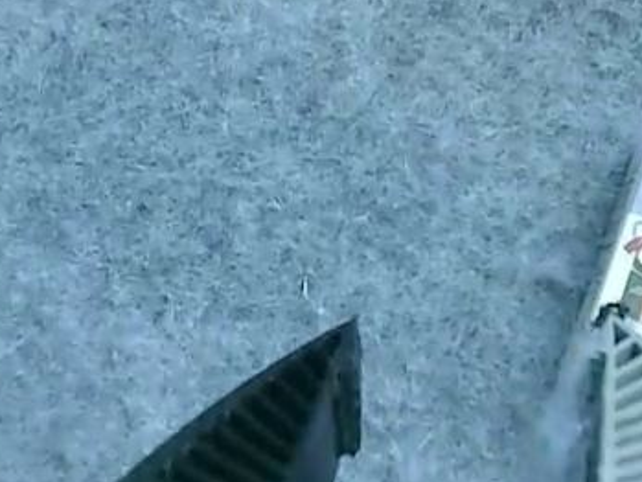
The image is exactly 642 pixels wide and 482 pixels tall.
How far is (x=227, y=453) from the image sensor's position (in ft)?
0.343

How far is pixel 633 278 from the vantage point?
161 mm

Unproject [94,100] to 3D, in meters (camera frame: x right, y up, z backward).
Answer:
(-0.050, 0.031, -0.187)

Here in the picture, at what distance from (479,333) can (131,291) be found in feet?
0.242

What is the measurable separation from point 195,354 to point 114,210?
0.036m

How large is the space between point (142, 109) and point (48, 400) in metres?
0.064

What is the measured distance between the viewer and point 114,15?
0.191 meters

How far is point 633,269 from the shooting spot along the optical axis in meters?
0.162

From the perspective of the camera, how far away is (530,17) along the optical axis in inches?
7.30

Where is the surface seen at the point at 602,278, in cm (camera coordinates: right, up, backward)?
(5.7, -0.8, -16.5)

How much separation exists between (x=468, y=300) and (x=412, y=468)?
0.118ft

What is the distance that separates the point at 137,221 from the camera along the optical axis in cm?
18.1

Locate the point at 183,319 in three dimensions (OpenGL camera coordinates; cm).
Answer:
(-2.9, -1.6, -17.7)

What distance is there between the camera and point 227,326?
0.176m

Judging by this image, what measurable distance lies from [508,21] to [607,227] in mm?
52

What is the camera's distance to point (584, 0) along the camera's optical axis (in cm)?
18.6

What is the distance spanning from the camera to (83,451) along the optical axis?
0.173 m

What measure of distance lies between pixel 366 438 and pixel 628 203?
72 mm
